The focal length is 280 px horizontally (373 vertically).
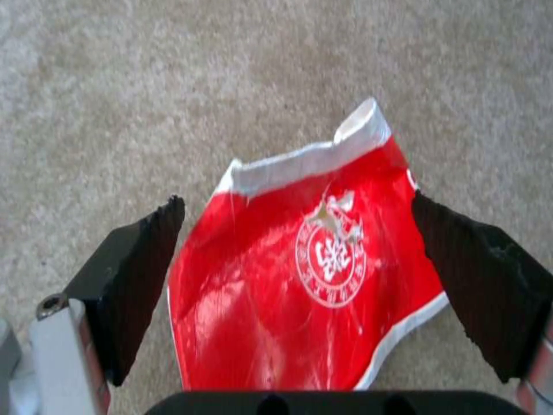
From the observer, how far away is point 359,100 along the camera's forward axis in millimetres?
218

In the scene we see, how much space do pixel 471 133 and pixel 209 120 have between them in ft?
0.661

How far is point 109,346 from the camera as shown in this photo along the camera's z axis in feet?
0.238

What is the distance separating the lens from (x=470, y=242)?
0.301ft

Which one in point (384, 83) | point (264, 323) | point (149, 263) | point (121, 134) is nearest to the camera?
point (149, 263)

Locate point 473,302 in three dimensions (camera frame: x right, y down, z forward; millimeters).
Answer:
(63, 23, 90)

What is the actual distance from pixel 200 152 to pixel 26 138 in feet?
0.352

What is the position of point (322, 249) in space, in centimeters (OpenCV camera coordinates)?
(2.5, 1.7, 15.4)

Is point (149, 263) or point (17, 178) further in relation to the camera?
point (17, 178)

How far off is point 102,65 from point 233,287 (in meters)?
0.159

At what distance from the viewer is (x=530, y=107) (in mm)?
237

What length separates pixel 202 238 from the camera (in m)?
0.144

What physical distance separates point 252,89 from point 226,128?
0.033 meters

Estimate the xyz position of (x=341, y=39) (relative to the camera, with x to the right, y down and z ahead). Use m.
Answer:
(0.054, -0.107, 0.238)

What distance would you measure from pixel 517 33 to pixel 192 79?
30.5cm

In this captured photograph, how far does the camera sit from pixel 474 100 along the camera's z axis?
233 mm

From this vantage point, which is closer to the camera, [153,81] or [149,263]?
[149,263]

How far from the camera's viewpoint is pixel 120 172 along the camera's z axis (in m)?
0.175

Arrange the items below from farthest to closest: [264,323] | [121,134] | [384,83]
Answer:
[384,83], [121,134], [264,323]

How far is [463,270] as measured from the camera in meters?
0.095

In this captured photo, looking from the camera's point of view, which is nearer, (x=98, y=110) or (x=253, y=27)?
(x=98, y=110)

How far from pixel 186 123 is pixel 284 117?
0.225 ft

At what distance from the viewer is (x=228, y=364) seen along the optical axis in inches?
5.38
